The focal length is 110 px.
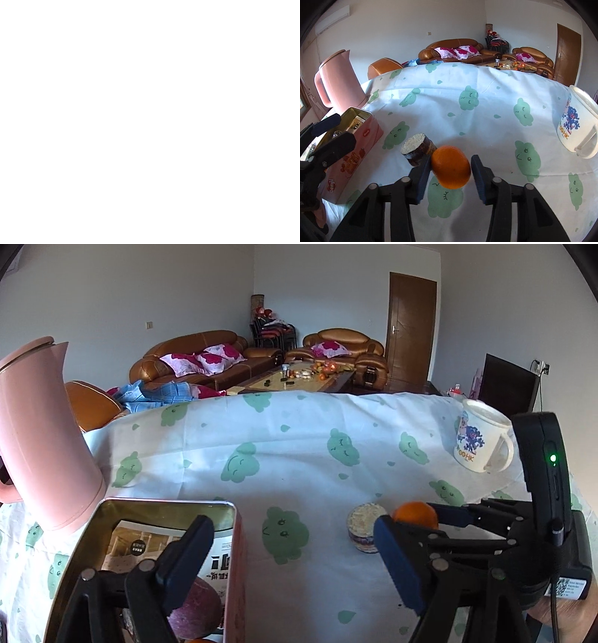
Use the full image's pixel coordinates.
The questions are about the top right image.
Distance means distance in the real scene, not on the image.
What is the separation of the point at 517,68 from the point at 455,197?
1878mm

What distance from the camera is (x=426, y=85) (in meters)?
0.275

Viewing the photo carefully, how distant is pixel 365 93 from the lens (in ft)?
1.150

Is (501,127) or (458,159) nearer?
(458,159)

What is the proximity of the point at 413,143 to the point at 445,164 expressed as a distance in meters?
0.049

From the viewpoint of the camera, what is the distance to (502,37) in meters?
2.663

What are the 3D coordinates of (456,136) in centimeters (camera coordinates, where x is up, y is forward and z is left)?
(-1.3, 17.2, -1.0)

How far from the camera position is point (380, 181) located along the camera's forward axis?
0.127m

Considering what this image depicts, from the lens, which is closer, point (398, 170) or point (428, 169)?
point (428, 169)

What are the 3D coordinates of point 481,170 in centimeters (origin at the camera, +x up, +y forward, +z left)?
(-3.5, 8.9, -2.6)

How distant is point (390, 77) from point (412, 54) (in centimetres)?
240.4

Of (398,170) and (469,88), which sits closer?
(398,170)

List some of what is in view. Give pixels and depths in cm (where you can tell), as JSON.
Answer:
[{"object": "white cloth", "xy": [486, 96], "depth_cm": 23.4}, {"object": "white cartoon mug", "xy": [575, 128]}, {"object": "orange", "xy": [451, 167], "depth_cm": 9.8}]

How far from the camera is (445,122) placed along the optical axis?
19.5cm

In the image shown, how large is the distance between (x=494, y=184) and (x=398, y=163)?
0.134m

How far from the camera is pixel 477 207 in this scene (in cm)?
9.9

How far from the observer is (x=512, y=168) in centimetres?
12.5

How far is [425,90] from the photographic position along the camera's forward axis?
0.270 meters
